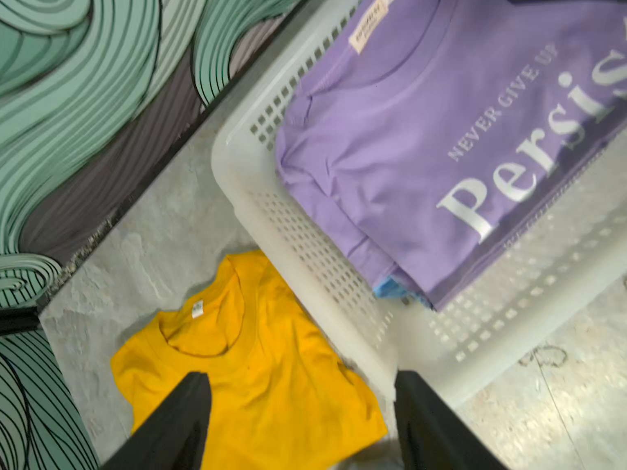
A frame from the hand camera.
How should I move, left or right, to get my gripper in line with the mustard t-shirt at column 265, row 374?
left
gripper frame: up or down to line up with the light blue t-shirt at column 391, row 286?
down
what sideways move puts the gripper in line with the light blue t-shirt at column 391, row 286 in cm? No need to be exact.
right by 9
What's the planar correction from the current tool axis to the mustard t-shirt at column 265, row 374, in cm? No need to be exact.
left by 4, down by 19
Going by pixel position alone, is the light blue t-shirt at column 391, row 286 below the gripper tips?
no
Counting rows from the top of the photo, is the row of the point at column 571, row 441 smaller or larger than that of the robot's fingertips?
larger
